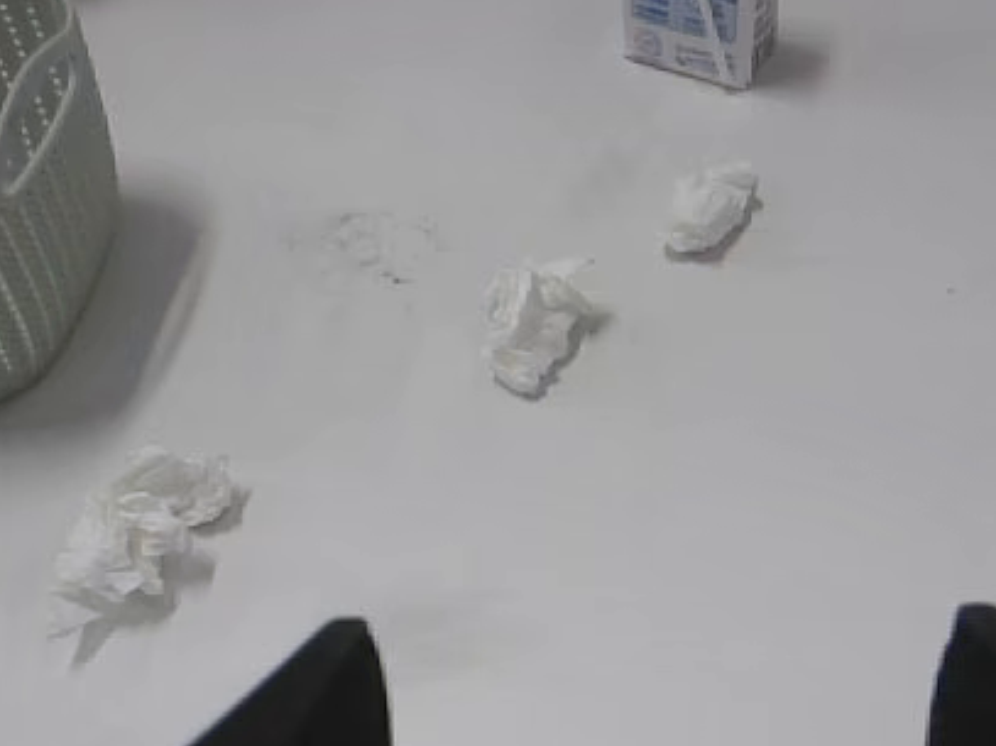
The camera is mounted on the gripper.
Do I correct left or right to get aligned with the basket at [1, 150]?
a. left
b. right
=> a
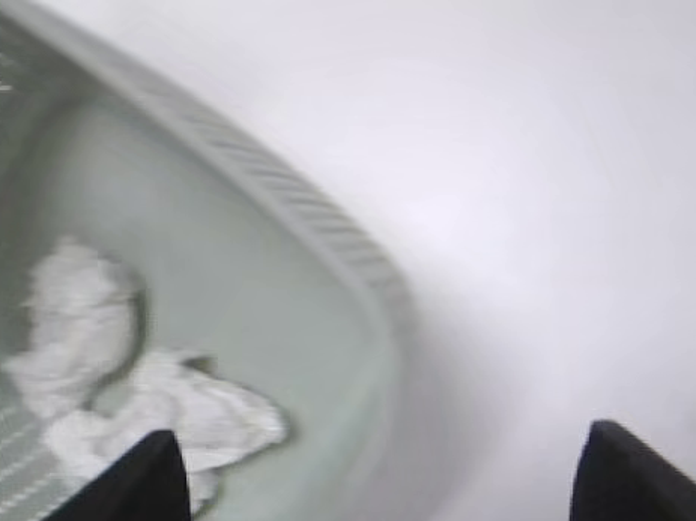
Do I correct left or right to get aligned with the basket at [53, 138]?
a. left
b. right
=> a
